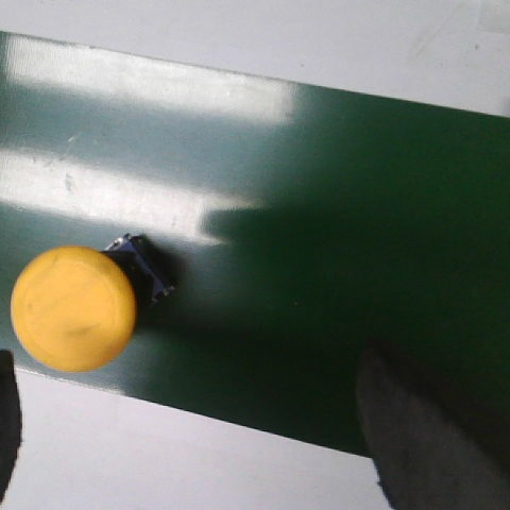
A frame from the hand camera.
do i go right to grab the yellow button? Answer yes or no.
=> no
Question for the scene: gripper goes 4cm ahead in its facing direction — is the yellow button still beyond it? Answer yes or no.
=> no
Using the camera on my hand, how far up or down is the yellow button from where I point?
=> I'd say 0.4cm up.
